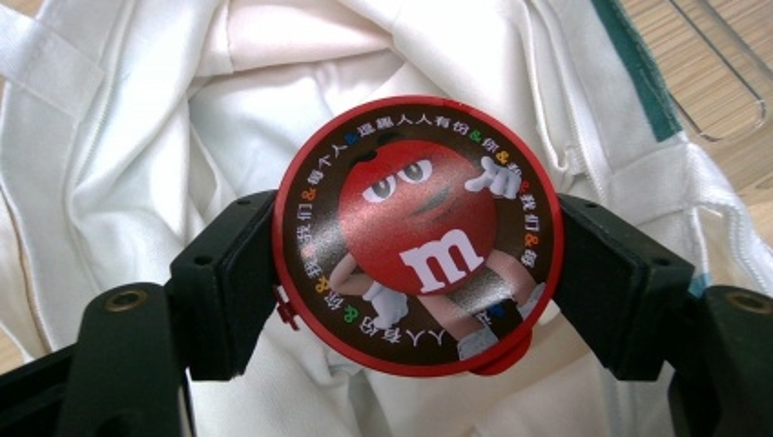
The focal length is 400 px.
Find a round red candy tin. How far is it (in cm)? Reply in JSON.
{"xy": [418, 235], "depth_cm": 8.9}
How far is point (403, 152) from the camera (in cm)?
9.5
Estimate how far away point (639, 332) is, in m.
0.072
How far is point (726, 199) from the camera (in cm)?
10.8
